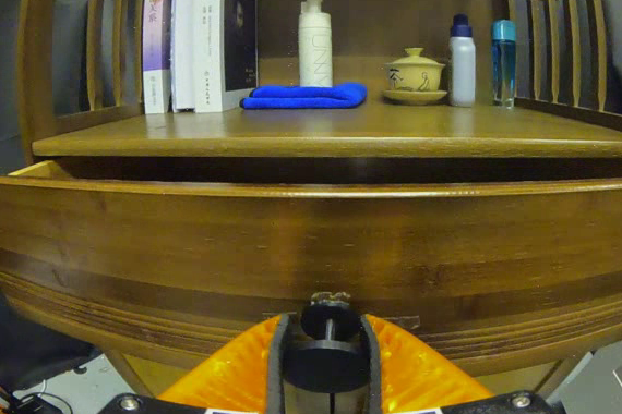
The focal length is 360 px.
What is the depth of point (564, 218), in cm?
13.1
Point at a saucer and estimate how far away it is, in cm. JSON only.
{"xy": [408, 96], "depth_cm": 42.7}
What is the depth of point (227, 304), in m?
0.156
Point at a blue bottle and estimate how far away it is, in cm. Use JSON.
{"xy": [505, 34], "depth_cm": 41.0}
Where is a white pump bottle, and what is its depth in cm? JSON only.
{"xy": [317, 36], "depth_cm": 42.5}
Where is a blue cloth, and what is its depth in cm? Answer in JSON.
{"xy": [341, 96], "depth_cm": 39.6}
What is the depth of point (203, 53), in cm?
37.4
